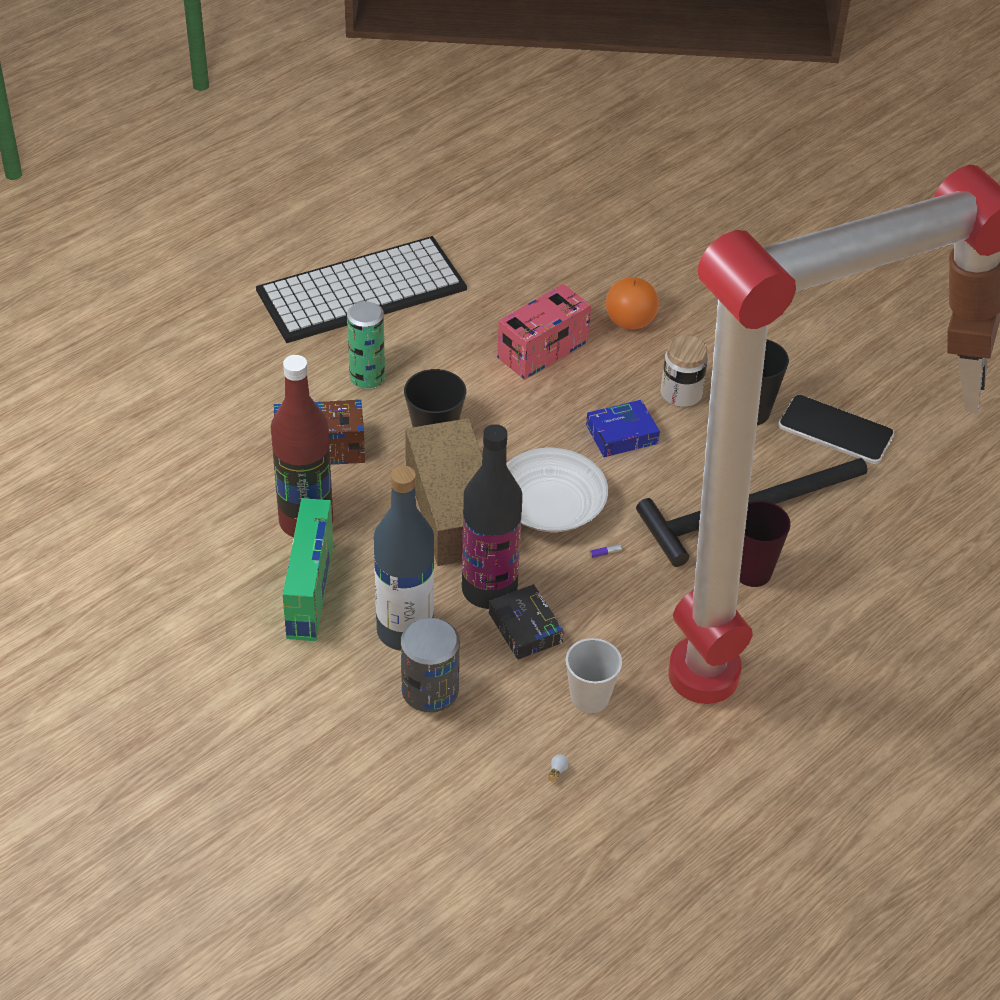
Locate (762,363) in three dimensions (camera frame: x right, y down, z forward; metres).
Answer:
(0.281, -0.146, 2.062)

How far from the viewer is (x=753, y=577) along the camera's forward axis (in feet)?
8.547

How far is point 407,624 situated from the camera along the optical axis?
8.177 feet

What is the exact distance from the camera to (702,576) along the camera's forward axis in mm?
2333

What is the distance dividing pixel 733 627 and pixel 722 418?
377mm

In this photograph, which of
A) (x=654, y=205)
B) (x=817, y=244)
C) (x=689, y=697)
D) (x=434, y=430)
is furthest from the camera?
(x=654, y=205)

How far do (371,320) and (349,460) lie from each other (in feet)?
0.669

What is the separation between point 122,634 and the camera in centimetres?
253.9

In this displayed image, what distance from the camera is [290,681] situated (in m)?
2.495

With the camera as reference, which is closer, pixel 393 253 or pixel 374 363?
pixel 374 363

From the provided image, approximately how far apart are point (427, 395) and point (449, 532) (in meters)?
0.293

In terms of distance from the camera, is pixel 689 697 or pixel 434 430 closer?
pixel 689 697

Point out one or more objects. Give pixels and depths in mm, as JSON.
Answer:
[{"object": "bottle", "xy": [403, 562], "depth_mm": 2400}, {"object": "can", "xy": [366, 345], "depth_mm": 2788}]

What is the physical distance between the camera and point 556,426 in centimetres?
281.8

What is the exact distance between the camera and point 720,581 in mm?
2325

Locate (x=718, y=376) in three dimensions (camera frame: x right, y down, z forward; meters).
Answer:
(0.235, -0.133, 2.070)

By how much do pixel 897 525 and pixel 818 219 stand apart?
668 mm

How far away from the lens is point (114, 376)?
112.67 inches
